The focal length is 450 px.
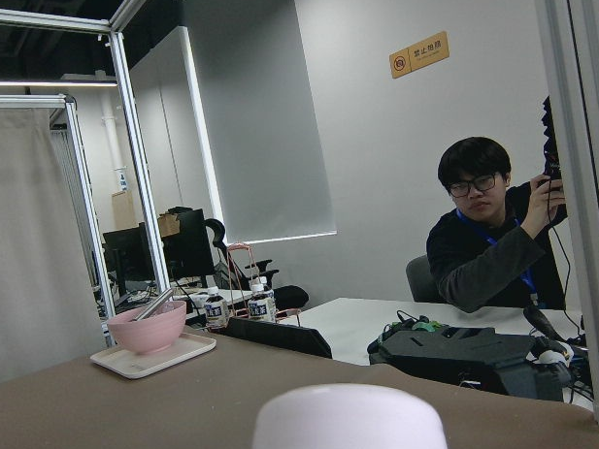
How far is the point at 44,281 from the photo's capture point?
5.496ft

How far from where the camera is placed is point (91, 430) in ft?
2.38

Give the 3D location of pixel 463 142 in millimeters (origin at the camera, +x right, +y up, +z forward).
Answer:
(484, 244, 1322)

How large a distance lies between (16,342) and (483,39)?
8.331ft

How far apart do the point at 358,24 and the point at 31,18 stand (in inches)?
87.53

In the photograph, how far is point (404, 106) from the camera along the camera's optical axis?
109.84 inches

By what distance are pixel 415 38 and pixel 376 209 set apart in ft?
3.60

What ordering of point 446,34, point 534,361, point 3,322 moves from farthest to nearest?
point 446,34 > point 3,322 > point 534,361

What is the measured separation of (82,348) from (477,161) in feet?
5.13

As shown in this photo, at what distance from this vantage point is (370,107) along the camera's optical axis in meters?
2.98

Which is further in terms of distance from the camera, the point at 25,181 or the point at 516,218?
the point at 25,181

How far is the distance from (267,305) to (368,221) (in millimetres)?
2075

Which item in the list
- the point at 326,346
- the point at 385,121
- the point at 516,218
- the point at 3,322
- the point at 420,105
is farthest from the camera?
the point at 385,121

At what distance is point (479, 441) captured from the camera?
49.7 centimetres

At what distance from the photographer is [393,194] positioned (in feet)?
9.63

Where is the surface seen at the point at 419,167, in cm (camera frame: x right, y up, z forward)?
(74.2, 35.3, 276.3)

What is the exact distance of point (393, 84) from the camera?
282.3 cm

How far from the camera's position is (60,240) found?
1740 mm

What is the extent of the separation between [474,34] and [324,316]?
1796 millimetres

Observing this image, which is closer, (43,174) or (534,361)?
(534,361)

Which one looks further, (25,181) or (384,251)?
(384,251)

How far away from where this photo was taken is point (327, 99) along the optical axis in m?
3.26

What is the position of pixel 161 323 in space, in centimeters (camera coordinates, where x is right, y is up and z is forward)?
(-33.2, -23.9, 108.4)
